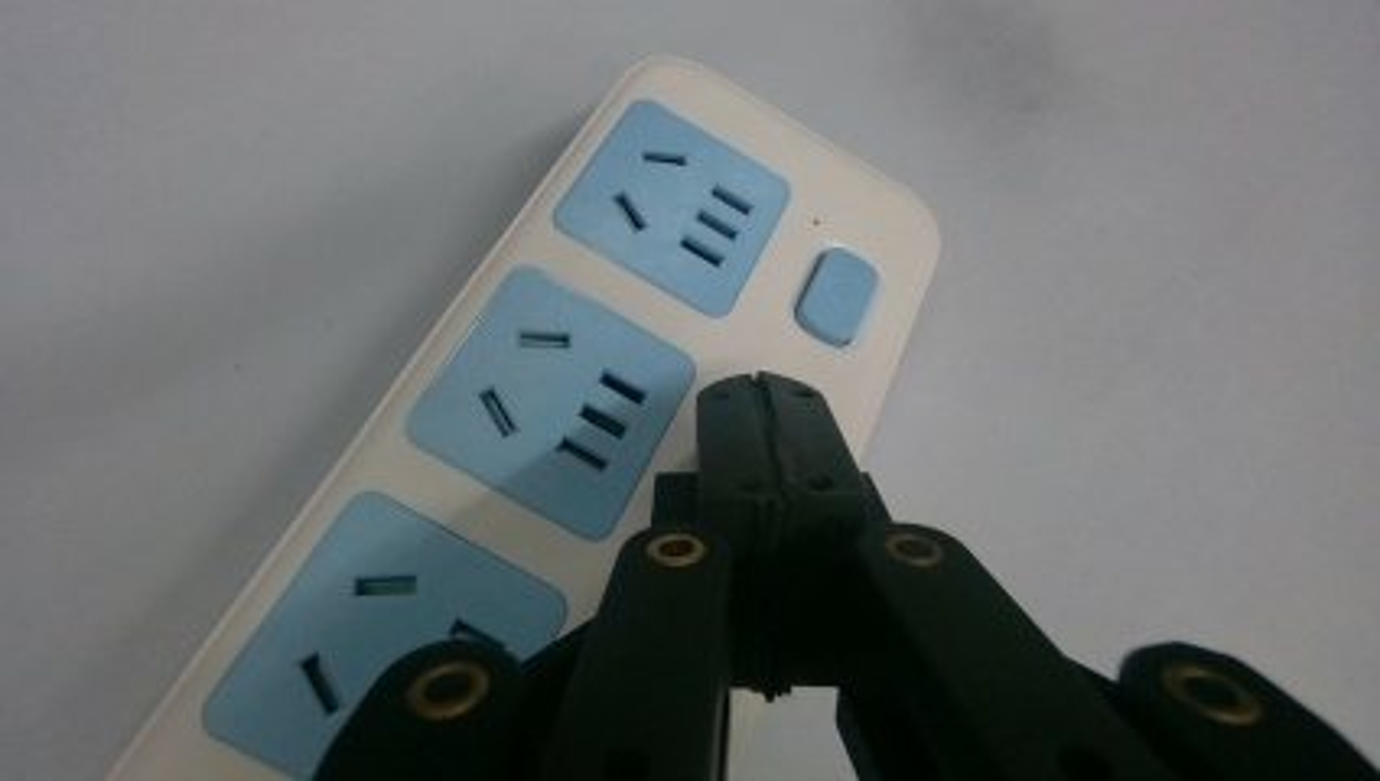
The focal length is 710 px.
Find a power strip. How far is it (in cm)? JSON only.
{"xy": [538, 405], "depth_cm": 10.8}
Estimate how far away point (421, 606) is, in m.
0.10
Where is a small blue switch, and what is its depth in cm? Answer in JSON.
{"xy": [838, 294], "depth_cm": 12.6}
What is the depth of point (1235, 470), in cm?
17.6
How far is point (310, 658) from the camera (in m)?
0.09
